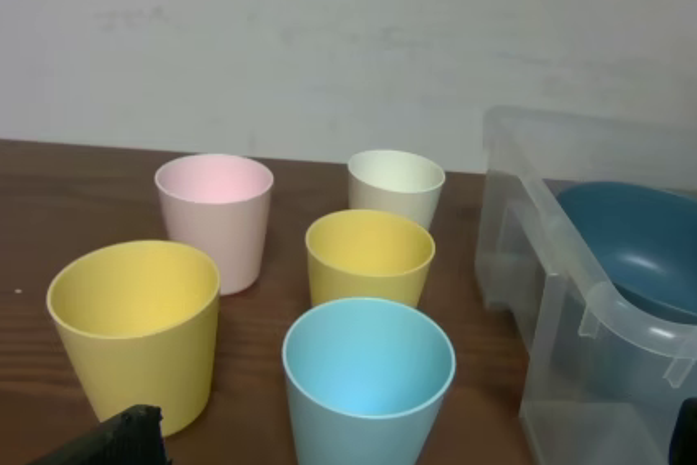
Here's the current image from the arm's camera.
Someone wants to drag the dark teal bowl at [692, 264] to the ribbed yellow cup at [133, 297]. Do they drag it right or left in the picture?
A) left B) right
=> A
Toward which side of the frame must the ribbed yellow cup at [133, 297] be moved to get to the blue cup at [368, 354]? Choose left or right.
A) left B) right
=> B
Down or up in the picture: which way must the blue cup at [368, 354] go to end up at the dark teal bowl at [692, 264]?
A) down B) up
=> B
